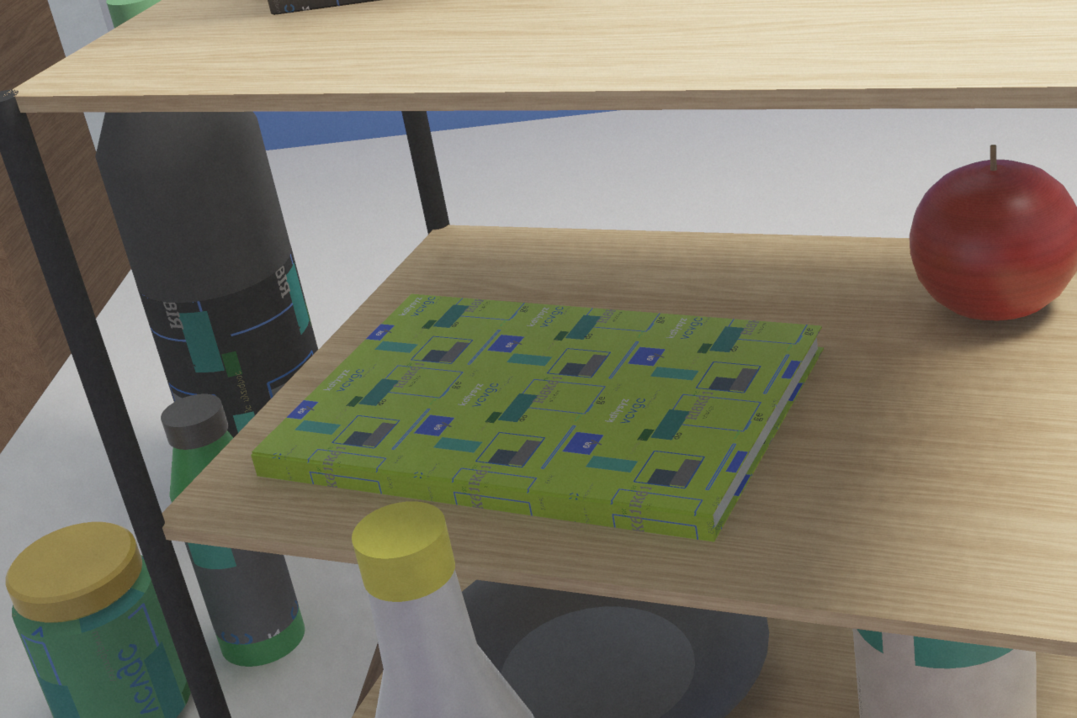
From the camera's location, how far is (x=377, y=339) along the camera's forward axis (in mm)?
693

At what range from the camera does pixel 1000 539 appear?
0.523m

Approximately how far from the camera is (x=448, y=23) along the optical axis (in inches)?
20.37

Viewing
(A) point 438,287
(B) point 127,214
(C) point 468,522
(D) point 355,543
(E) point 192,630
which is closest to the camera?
(D) point 355,543

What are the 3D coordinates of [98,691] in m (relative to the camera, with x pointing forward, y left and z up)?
(0.755, 0.210, -0.159)

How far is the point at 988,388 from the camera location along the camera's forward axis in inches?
23.70

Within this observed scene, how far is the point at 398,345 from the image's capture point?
68.5cm

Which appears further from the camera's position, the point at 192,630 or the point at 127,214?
the point at 127,214

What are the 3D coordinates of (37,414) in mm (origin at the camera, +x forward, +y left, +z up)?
(1099, 348, -39)

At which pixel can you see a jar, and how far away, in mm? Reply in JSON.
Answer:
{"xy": [95, 625], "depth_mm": 740}

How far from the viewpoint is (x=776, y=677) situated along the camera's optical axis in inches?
29.22

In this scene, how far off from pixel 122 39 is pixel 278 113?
2.979 feet

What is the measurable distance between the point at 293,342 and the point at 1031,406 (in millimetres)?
440

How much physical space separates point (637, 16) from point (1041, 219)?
205 millimetres

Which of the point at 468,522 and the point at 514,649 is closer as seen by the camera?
the point at 468,522

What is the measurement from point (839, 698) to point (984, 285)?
217 mm

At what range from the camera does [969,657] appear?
62.8cm

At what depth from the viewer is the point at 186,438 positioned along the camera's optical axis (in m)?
0.761
